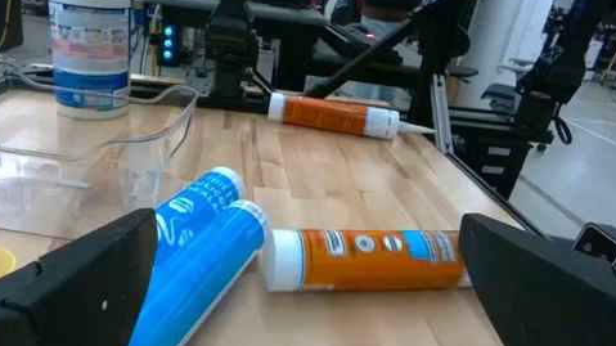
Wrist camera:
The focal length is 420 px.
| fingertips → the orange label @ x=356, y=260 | 224 mm |
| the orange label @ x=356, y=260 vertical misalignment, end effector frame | 128 mm down |
